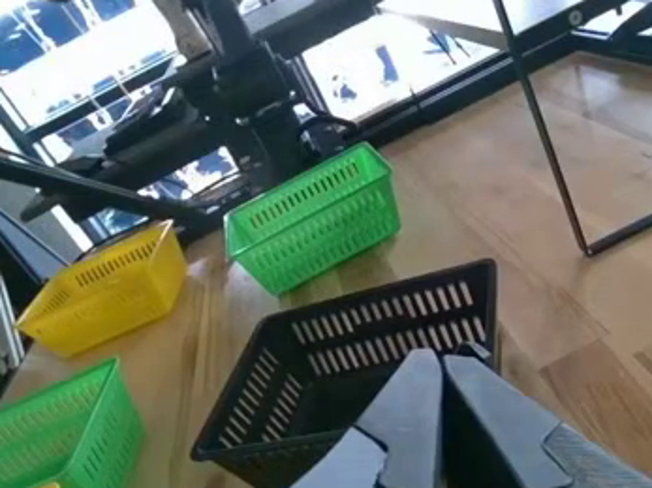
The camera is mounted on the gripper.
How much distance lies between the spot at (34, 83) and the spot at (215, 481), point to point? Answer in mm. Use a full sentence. The 3D distance between the spot at (34, 83) and the spot at (215, 481) comes to 2704 mm.
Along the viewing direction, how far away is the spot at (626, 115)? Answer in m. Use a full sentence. The estimated depth of the spot at (626, 115) from the camera is 0.522 m.
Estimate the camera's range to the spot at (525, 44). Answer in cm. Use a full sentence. The range from the camera to the spot at (525, 44) is 32.3 cm.
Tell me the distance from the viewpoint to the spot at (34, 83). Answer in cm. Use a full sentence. The camera sees the spot at (34, 83) at a depth of 267.1 cm.
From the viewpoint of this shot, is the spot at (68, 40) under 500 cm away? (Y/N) Y
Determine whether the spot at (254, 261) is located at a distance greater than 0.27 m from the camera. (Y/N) Y
